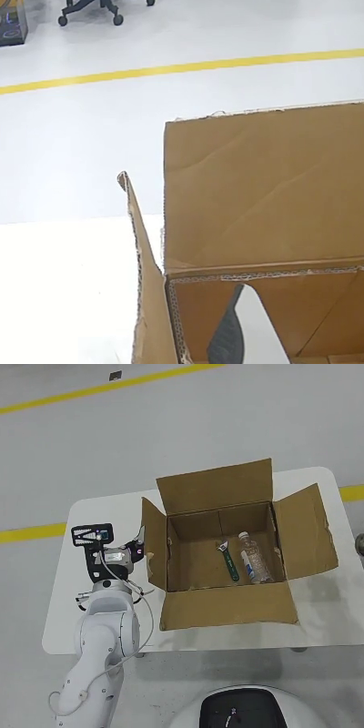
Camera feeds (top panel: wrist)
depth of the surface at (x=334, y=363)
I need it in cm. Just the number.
45.5
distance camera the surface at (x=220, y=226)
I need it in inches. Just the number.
13.0
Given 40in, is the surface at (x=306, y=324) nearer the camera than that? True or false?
true
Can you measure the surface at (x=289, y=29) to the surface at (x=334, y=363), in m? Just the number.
2.600
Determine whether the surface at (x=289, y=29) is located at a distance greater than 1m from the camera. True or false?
true
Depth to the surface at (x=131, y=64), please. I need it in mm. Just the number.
2391
